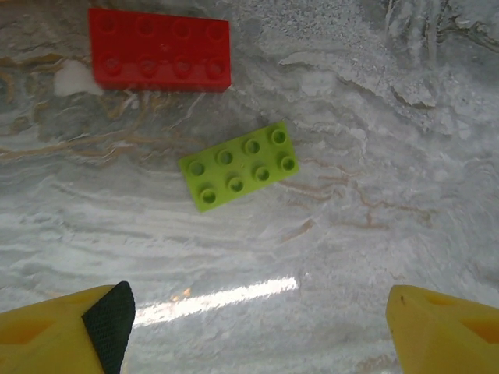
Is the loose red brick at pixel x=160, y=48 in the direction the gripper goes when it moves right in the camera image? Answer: no
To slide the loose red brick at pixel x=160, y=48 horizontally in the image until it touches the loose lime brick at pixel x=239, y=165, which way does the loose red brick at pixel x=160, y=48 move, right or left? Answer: right
